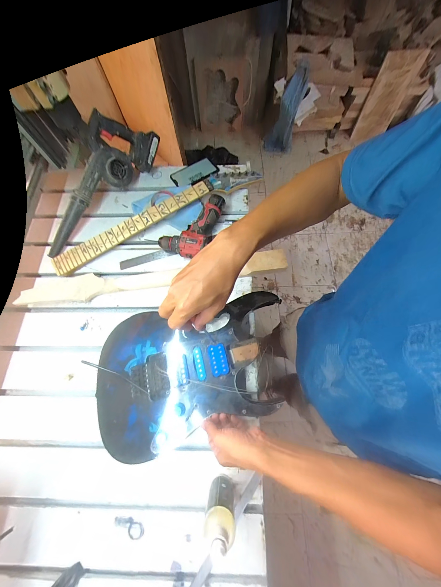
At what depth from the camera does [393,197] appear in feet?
0.835

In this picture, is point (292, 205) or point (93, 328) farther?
point (93, 328)

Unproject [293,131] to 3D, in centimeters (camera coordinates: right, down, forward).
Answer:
(54.4, -121.5, 157.8)

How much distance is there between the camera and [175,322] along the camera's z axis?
0.280m

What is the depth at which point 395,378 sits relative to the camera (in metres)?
0.255

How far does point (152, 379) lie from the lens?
46.0cm

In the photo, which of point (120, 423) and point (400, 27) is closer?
point (120, 423)

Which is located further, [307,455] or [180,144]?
[180,144]

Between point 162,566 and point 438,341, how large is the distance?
0.607 metres

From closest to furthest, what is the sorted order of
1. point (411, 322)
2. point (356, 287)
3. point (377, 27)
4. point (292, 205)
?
1. point (411, 322)
2. point (292, 205)
3. point (356, 287)
4. point (377, 27)

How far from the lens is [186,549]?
41.3 cm

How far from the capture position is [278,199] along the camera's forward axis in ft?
0.985

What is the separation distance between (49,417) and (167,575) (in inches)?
15.67

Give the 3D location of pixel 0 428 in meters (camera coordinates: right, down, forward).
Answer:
(-0.507, 0.311, 0.487)

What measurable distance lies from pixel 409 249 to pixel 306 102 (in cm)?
168.5

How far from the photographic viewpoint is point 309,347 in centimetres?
47.5

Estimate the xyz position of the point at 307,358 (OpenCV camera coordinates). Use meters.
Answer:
(0.197, 0.146, 0.477)

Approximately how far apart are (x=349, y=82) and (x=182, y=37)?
1.153 m

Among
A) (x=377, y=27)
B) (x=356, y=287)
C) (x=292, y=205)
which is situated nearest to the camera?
(x=292, y=205)

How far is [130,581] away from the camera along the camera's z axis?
0.393 meters

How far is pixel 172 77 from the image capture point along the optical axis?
151.7cm

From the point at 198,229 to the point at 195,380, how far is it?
0.393 metres

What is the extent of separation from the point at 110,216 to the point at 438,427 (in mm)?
823
